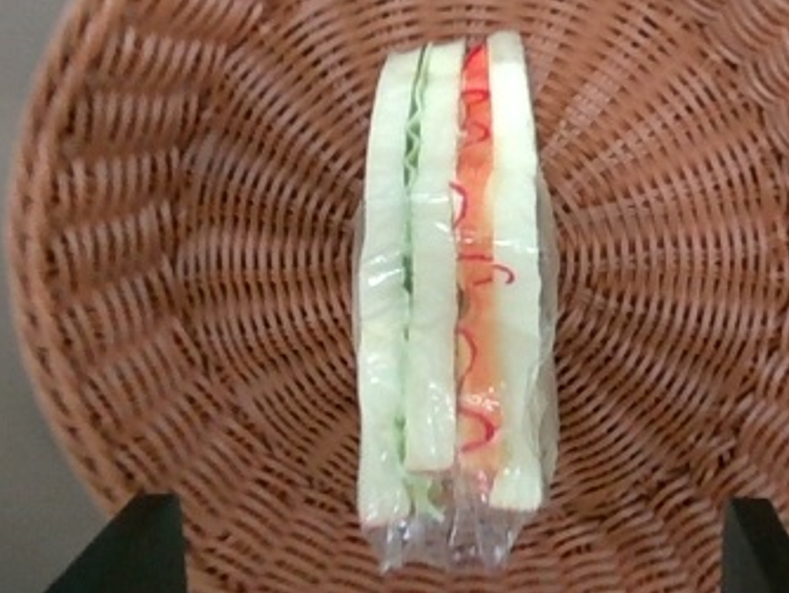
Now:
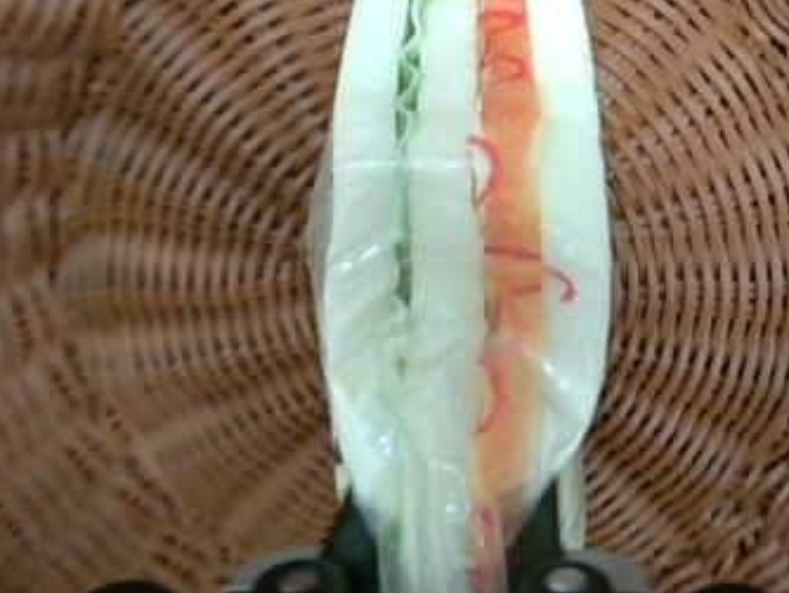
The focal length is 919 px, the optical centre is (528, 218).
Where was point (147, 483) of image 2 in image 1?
[248, 425]
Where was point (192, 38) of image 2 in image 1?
[280, 75]
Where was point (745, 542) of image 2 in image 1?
[722, 457]
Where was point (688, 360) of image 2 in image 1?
[670, 311]
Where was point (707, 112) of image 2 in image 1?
[676, 117]
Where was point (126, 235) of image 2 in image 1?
[230, 227]
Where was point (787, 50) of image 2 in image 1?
[737, 67]
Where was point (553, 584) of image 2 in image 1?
on the gripper
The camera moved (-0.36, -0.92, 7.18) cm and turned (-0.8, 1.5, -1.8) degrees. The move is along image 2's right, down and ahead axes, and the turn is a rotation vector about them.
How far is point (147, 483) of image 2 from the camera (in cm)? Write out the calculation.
Match in image 1: (248, 425)
Lens distortion: small
With the camera's turn undone = (248, 425) rotated by (0.8, -1.5, 1.8) degrees = (216, 404)
Disparity in y = 404 - 483 = -79 px
Pixels from centre = 404 - 218 = 186 px
Depth = (focal length * move down - pixels from centre * move ahead) / disparity = (919 * (-0.92) - 186 * 7.18) / (-79) = (-845.48 - 1335.48) / (-79) = -2180.96 / (-79) = 27.6 cm
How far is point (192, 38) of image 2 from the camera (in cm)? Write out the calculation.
Match in image 1: (280, 75)
Lens distortion: small
With the camera's turn undone = (280, 75) rotated by (0.8, -1.5, 1.8) degrees = (258, 53)
Disparity in x = 258 - 192 = 66 px
Pixels from centre = 258 - 528 = -270 px
Depth = (focal length * move right - pixels from centre * move ahead) / disparity = (919 * (-0.36) - (-270) * 7.18) / 66 = (-330.84 - (-1938.6)) / 66 = 1607.76 / 66 = 24.4 cm
